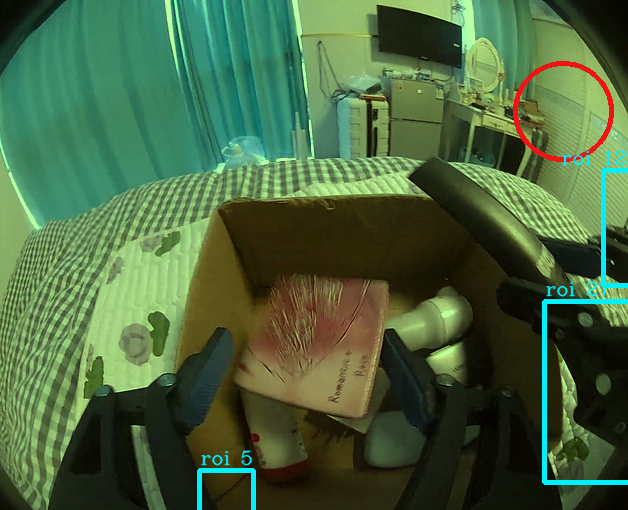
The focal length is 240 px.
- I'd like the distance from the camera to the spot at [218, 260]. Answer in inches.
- 5.6 inches
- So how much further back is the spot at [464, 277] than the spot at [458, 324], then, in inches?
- 1.1 inches
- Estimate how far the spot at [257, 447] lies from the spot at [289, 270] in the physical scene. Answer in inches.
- 5.6 inches
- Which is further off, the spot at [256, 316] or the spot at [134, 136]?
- the spot at [134, 136]
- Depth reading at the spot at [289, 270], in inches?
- 8.0 inches
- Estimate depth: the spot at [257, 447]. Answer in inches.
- 5.1 inches
